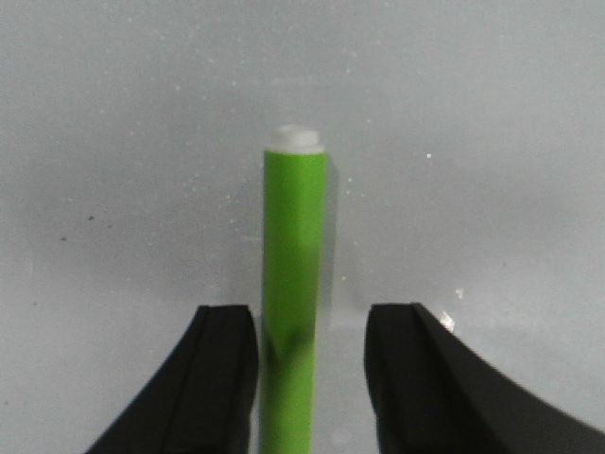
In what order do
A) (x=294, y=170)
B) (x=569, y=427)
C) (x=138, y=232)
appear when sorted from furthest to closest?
(x=138, y=232)
(x=294, y=170)
(x=569, y=427)

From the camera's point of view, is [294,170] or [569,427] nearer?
[569,427]

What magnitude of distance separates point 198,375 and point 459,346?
50 mm

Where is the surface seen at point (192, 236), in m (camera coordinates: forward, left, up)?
(0.137, 0.032, -0.006)

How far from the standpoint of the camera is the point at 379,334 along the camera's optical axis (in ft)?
0.329

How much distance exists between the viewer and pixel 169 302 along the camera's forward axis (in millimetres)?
142

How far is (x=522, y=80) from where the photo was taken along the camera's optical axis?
0.121 m

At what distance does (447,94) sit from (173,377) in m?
0.095

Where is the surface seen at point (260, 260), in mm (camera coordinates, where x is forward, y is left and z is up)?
(137, 11, -13)

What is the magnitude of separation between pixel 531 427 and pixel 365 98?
0.086 metres

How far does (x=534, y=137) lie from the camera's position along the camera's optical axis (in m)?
0.124

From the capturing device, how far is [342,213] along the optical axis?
0.132 m

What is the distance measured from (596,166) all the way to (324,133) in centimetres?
7.3

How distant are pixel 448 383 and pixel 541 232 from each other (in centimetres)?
6.6

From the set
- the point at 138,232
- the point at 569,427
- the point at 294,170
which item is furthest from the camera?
the point at 138,232

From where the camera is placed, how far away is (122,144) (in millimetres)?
133

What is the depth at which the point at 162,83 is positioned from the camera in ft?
0.421

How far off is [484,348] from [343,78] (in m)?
0.088

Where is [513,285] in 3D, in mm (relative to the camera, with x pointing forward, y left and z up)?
(133, -61, -20)

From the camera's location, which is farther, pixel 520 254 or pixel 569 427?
pixel 520 254

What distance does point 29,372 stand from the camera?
15.1 cm

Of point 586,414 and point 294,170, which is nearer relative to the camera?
point 294,170

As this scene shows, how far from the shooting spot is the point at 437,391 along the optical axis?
0.277 feet
